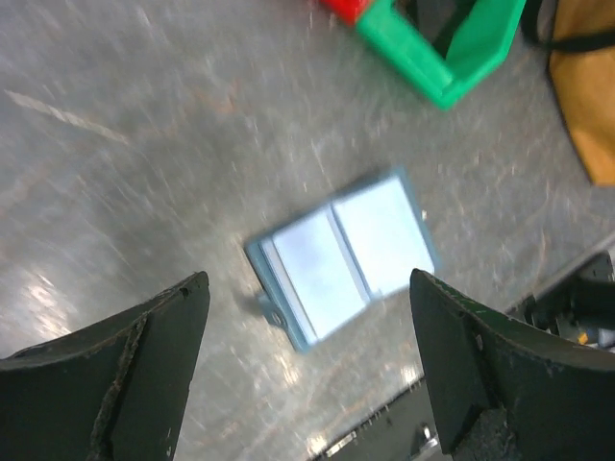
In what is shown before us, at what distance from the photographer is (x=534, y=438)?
6.8 cm

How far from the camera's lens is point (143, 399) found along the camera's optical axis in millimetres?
91

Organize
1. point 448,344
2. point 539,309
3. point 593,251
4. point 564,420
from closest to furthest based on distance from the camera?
1. point 564,420
2. point 448,344
3. point 539,309
4. point 593,251

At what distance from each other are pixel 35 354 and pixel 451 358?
0.098 meters

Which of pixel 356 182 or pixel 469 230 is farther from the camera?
pixel 469 230

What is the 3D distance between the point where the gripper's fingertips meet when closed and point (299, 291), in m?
0.158

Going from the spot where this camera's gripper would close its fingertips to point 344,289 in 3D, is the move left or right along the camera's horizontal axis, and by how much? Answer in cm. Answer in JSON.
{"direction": "right", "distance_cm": 2.9}

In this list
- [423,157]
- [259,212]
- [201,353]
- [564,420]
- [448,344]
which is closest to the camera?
[564,420]

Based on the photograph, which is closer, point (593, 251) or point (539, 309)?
point (539, 309)

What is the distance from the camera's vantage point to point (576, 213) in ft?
1.700

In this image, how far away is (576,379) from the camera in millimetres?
56

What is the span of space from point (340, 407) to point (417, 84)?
0.996ft

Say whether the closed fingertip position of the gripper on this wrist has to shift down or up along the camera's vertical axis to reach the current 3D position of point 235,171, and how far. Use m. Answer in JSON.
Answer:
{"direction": "up", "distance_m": 0.067}

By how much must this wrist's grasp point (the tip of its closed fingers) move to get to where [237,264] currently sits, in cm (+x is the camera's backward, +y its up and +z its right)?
(-14.4, -0.6, -5.7)

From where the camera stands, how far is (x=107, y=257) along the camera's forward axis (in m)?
0.251

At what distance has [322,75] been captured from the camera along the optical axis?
1.091 feet

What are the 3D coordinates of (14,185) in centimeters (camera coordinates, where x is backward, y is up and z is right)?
(-22.9, 2.8, -18.3)

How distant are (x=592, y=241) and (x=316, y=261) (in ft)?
1.501

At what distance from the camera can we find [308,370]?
1.049ft

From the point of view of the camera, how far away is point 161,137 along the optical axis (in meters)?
0.269

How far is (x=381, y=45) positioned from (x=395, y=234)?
166mm

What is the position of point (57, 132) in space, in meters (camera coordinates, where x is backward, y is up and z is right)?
(-0.240, 0.064, -0.165)

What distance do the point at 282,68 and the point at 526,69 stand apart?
1.123 feet

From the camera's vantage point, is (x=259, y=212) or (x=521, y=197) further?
(x=521, y=197)

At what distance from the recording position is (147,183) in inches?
10.39

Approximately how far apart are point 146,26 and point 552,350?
0.306 metres

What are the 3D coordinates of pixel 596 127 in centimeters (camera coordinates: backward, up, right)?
(-48.5, 13.6, 36.9)
